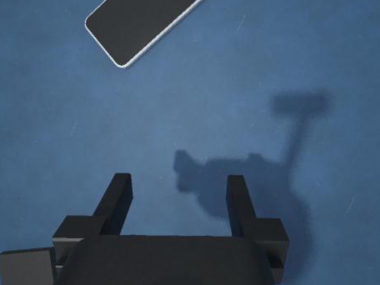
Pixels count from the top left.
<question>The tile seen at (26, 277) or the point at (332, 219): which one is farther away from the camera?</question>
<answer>tile seen at (26, 277)</answer>
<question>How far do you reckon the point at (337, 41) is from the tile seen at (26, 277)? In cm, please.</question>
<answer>45.7</answer>
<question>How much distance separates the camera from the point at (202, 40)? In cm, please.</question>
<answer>27.7</answer>
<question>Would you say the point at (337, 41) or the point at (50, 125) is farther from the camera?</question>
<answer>point at (50, 125)</answer>
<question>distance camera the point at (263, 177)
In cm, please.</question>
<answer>27.9</answer>
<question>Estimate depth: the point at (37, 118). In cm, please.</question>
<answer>31.4</answer>
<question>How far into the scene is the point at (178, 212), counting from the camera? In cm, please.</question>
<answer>29.6</answer>
